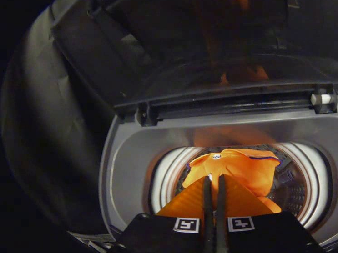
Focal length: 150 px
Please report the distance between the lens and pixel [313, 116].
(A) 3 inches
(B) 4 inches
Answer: B
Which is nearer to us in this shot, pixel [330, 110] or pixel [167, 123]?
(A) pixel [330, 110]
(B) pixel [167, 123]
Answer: A
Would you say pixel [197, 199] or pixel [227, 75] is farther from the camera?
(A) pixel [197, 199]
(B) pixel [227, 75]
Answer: B
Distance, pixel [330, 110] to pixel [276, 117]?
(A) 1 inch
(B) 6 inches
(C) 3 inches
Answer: C
